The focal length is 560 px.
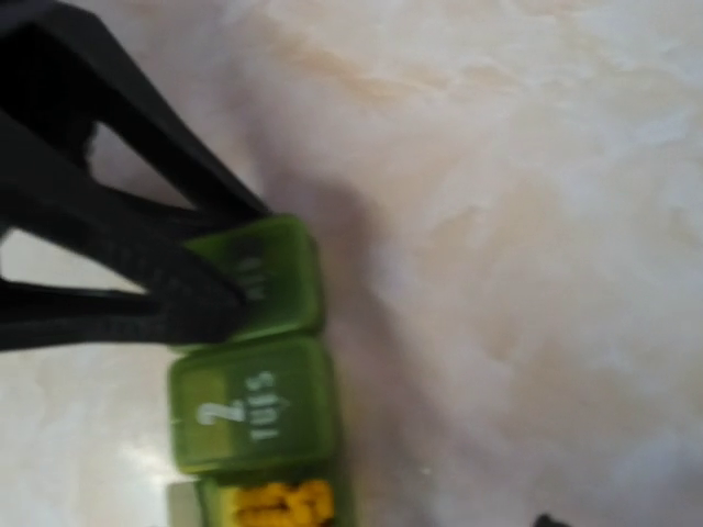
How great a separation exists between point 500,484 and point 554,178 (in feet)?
0.25

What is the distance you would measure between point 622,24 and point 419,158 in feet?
0.23

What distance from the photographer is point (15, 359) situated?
183mm

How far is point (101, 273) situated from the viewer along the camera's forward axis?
7.03 inches

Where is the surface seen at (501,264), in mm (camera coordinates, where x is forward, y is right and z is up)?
(136, 39, 0)

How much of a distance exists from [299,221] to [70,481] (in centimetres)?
11.5

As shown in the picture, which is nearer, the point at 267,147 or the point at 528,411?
the point at 528,411

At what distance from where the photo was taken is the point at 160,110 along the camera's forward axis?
0.14 meters

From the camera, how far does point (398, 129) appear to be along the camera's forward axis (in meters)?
0.16

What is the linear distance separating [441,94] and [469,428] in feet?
0.30

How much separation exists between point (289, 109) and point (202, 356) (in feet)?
0.27

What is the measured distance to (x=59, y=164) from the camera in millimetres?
102

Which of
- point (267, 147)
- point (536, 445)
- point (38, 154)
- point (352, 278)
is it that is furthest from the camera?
point (267, 147)

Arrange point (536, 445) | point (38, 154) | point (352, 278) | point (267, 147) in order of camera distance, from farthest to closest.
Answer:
point (267, 147), point (352, 278), point (536, 445), point (38, 154)

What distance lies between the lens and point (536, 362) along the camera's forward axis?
12.7cm

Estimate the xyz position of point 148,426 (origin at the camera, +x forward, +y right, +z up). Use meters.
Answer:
(0.157, -0.058, -0.048)

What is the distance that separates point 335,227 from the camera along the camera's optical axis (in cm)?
15.4

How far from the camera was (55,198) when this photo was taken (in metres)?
0.10

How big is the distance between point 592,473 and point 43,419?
0.17 meters

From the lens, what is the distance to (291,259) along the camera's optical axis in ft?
0.42

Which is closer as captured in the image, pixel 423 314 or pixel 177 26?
pixel 423 314

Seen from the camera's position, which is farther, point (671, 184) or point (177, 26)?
point (177, 26)

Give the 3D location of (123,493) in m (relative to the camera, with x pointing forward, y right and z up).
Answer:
(0.154, -0.067, -0.069)
